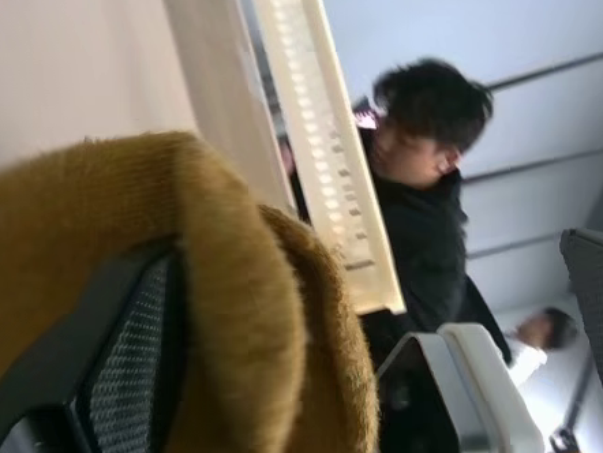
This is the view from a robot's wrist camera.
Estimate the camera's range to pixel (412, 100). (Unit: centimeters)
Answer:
about 95.3 cm
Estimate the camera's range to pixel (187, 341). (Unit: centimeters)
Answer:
about 8.8 cm
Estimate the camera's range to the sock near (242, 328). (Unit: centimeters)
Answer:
about 8.3 cm
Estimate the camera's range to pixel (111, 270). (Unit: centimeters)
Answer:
about 7.9 cm
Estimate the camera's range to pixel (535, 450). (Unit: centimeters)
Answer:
about 12.8 cm
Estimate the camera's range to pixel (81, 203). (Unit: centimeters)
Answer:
about 10.8 cm
